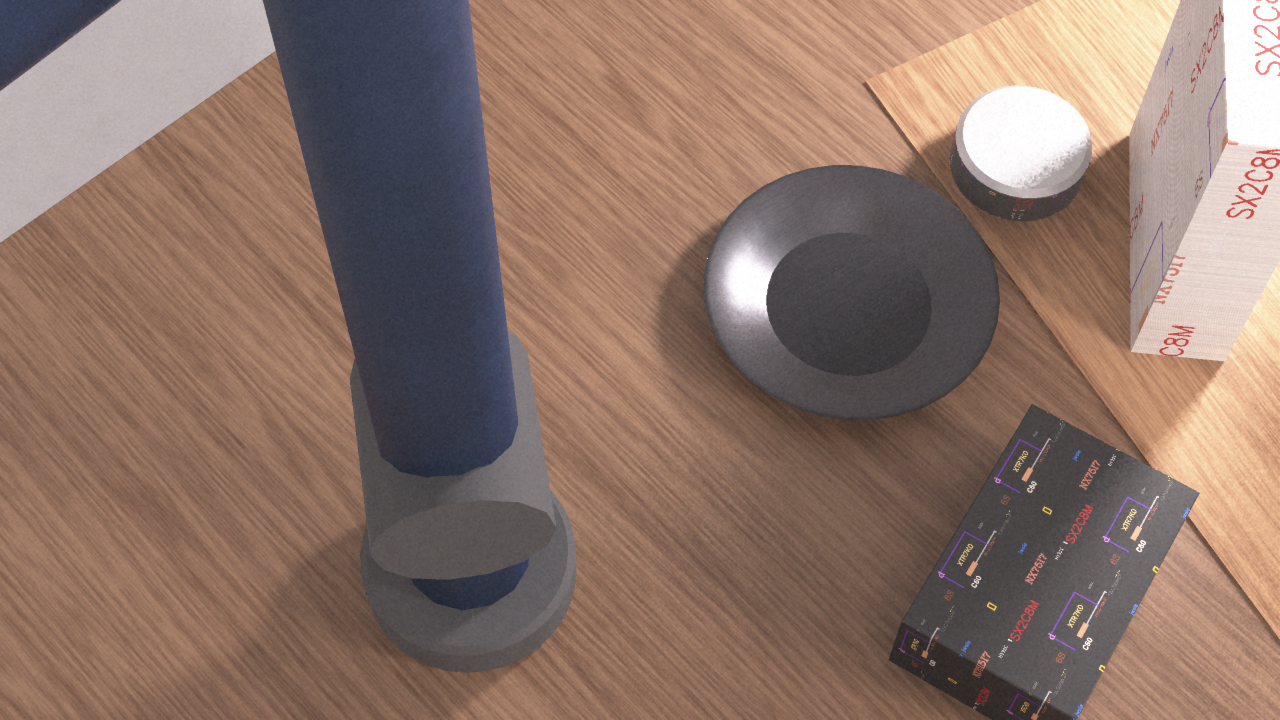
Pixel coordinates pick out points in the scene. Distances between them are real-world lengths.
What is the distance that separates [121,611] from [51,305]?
0.21m

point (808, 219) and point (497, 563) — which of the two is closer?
point (497, 563)

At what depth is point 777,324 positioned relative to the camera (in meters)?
1.24

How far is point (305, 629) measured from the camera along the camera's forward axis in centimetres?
114.4

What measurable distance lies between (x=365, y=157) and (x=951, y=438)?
568 millimetres

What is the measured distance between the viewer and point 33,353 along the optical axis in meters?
1.23

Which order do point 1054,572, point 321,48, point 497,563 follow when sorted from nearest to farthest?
point 321,48 < point 497,563 < point 1054,572

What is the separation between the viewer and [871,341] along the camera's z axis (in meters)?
1.23

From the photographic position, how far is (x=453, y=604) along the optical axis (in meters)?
1.11

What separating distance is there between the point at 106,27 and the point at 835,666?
1676 millimetres

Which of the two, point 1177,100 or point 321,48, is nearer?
point 321,48

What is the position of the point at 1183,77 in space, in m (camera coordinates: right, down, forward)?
(0.310, -0.161, 1.159)

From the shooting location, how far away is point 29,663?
1.13m

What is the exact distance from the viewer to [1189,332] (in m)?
1.20

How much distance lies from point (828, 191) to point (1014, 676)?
34.6 centimetres

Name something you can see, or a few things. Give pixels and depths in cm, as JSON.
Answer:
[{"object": "box", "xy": [1042, 574], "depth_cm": 109.9}, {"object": "can", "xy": [1020, 153], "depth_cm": 125.9}]

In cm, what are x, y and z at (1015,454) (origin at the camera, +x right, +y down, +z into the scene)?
(20.9, 5.3, 113.3)

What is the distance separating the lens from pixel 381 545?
38.75 inches
